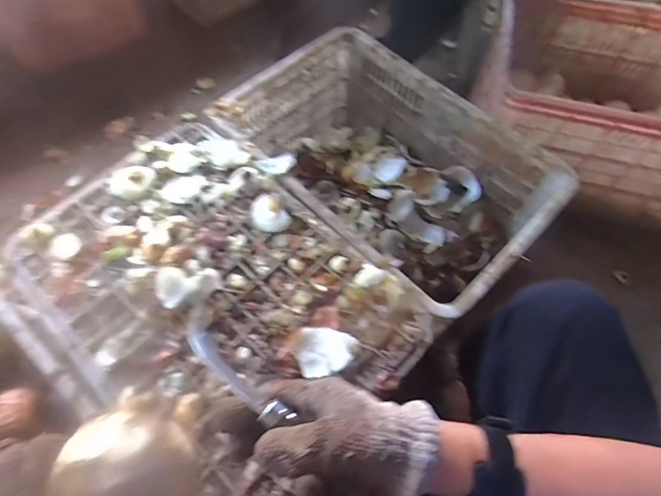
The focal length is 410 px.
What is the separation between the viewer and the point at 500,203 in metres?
0.798

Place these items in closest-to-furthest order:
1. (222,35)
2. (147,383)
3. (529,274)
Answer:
(147,383)
(529,274)
(222,35)

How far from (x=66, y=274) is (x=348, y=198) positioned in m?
0.501

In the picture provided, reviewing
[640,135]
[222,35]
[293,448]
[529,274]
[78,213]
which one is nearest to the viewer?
[293,448]

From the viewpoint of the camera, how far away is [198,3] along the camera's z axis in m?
1.228

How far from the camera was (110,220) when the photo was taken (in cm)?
58.2

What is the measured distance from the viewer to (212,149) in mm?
648

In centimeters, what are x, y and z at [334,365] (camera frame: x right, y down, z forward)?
(0.4, 13.7, 47.7)

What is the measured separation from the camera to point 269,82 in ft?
2.457

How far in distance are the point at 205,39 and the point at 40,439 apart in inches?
51.28

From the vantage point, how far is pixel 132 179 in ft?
1.995

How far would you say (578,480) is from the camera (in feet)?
0.902

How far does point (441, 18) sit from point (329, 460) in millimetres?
1607

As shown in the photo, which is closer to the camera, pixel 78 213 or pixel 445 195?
pixel 78 213

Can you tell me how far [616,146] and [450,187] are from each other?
335 mm

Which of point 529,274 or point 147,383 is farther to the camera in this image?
point 529,274

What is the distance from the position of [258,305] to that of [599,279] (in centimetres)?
73.9

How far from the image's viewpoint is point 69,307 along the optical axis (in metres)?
0.511

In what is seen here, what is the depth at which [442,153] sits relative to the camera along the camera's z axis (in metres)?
0.848

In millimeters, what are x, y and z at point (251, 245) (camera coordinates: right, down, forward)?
(-108, -3, 564)

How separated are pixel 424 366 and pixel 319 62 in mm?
641

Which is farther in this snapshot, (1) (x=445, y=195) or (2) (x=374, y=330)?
(1) (x=445, y=195)

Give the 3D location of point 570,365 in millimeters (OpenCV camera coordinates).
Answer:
(253, 124, 432)
